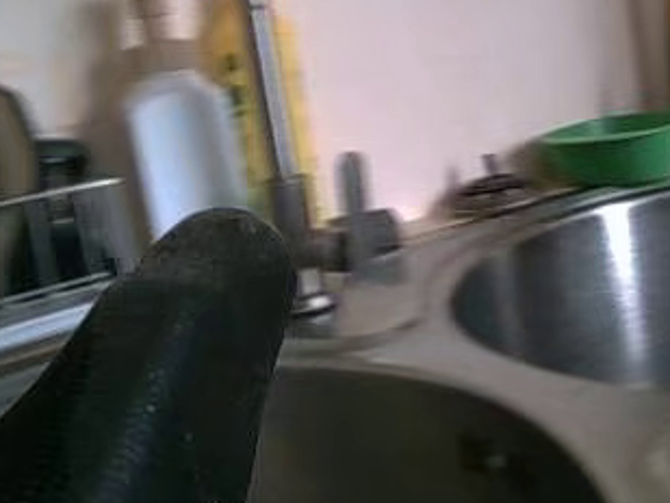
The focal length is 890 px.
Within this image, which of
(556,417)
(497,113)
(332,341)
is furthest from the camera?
(497,113)

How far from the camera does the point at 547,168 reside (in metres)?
0.681

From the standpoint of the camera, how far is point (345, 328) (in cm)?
46.0

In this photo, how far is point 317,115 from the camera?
60.7 centimetres

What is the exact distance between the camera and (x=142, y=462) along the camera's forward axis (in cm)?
6.5

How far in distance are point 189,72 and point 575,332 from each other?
0.982ft

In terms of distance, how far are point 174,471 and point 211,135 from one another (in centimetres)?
44.8

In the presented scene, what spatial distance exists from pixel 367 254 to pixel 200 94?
134 mm

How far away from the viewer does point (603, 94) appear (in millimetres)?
748

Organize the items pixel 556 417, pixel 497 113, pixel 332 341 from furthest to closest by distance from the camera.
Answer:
pixel 497 113 → pixel 332 341 → pixel 556 417

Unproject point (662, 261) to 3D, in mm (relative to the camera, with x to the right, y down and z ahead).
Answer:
(233, 8, 609)

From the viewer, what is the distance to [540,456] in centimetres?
30.3

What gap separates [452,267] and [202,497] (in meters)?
0.462

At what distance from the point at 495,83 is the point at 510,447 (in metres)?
0.424

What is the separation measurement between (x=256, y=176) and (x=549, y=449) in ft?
0.891

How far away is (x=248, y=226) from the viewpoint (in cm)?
9.8

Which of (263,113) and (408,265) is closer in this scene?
(263,113)

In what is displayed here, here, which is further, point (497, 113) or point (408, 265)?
point (497, 113)

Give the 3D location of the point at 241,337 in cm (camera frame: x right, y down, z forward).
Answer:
(-0.9, 0.8, 8.7)

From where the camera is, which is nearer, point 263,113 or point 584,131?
point 263,113

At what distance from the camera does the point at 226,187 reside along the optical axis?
0.513 meters

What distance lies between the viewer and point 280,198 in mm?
478

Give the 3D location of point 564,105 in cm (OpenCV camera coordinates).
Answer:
(19.5, -12.4, 72.8)
